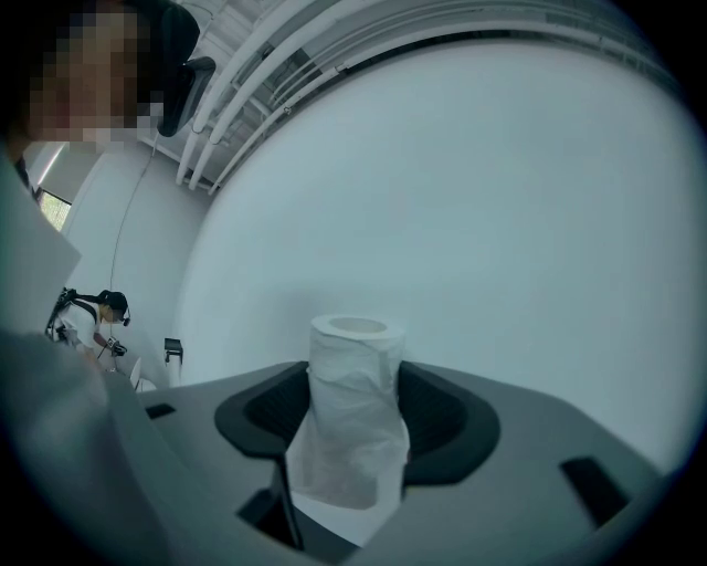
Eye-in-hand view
[request] Find the distance between the point at [367, 203] and the camera. I need it in cm. Tell me briefly.
[reply] 18.9 cm, roughly.
[request] What's the distance from my viewpoint to the point at [243, 331]? I need it in cm. Tell me briefly.
[reply] It's 26.4 cm away.
[request] For this image, determine the depth of the point at [477, 318]. I need it in cm. Tell me briefly.
[reply] Maybe 10.2 cm.
[request] How far is the point at [317, 212] from where the picture was taken? I need it in cm. Tell me briefly.
[reply] I'd estimate 23.8 cm.
